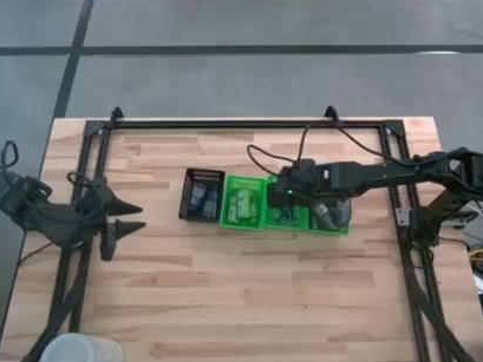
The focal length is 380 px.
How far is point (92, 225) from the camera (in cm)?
74.1
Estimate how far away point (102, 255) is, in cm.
71.4
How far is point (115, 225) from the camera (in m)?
0.747
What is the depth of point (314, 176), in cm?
81.4
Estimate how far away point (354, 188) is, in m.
0.752
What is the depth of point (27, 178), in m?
0.698
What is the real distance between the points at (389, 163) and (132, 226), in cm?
52.9
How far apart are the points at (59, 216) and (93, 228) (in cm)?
11.0
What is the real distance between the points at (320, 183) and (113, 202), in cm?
43.9
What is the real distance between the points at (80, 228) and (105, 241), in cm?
6.6
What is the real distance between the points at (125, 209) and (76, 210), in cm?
11.1
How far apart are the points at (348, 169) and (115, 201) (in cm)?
48.9
